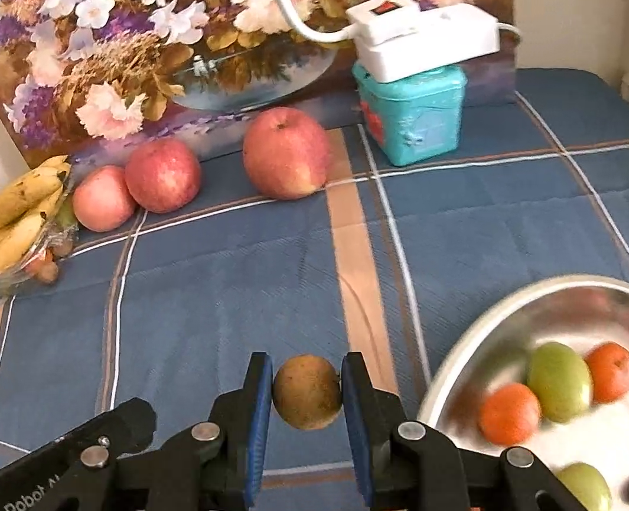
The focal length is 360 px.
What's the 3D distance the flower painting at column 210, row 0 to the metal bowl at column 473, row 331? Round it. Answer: 34cm
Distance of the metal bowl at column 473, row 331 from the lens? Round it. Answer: 19cm
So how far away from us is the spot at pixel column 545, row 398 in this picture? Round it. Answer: 16cm
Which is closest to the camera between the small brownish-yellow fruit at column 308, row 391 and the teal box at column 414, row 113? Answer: The small brownish-yellow fruit
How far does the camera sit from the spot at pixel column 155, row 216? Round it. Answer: 35cm
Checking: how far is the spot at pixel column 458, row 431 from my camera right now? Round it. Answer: 18cm
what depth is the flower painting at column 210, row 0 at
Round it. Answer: 26cm
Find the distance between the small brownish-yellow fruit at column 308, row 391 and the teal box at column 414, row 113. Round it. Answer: 24cm
